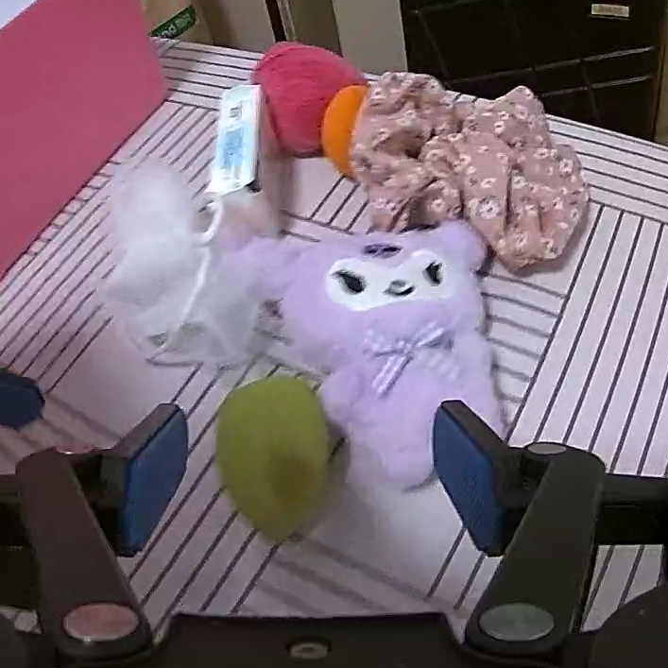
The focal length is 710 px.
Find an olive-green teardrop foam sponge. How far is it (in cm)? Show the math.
Position in the image: (273, 453)
Opposite edges: (242, 386), (309, 525)
Apparent span = sqrt((309 - 242)**2 + (525 - 386)**2) = 154 px
Actual span ~ 5.0 cm
Distance from the camera = focal length * actual span / apparent span = 710 * 5.0 / 154 = 23.1 cm
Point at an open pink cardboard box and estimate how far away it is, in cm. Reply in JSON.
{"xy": [16, 136], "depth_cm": 32.4}
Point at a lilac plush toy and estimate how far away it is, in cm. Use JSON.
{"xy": [394, 325], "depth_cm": 23.5}
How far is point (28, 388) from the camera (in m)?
0.200
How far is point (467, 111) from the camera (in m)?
0.298
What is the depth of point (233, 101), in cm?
33.1
